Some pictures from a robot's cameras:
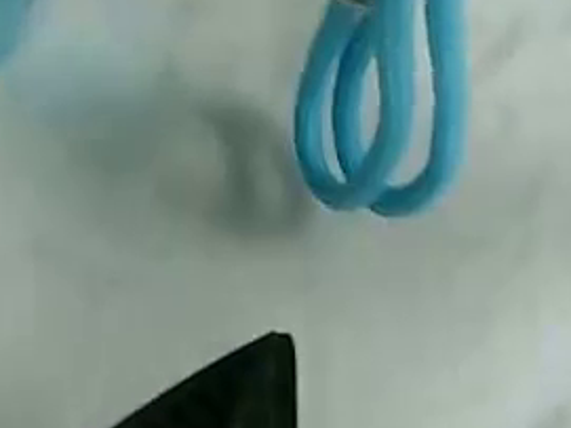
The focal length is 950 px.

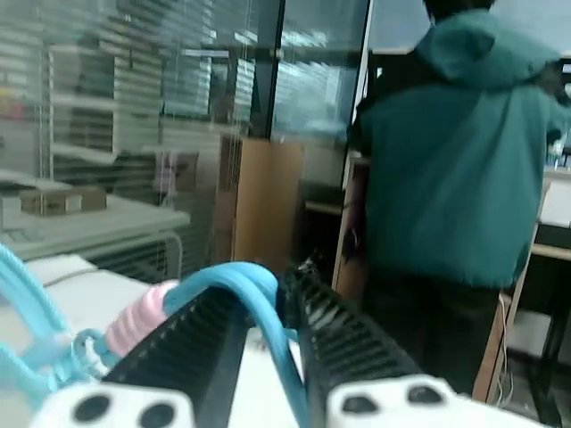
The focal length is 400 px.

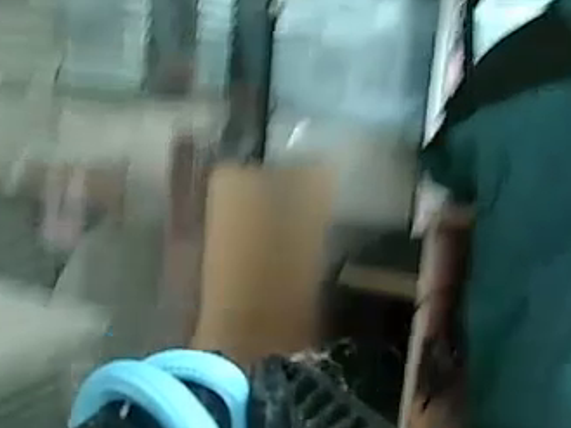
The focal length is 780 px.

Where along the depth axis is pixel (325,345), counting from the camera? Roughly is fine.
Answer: 178 centimetres
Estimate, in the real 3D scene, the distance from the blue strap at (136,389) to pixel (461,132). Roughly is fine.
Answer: 95 centimetres
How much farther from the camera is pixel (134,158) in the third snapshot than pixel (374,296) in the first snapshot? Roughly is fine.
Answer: 94 centimetres
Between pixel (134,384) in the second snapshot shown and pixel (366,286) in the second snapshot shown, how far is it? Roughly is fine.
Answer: 113 centimetres
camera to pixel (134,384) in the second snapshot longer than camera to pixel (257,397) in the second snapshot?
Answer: no
